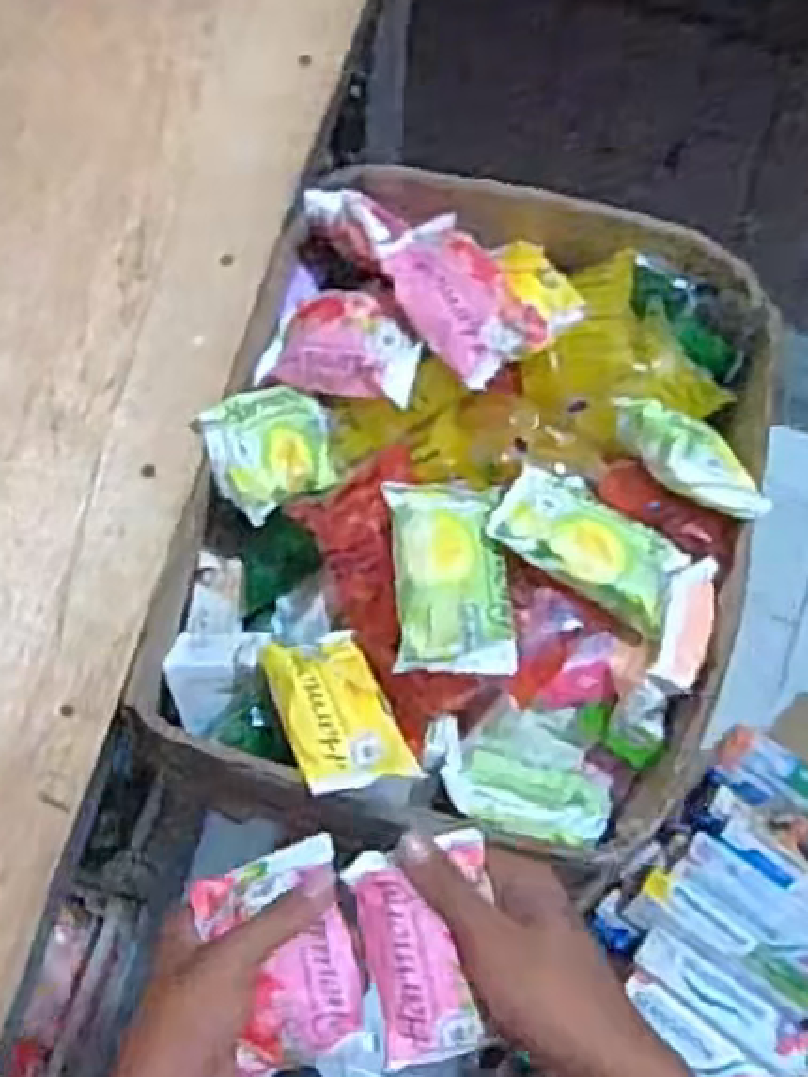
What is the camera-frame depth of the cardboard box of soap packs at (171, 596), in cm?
70.2
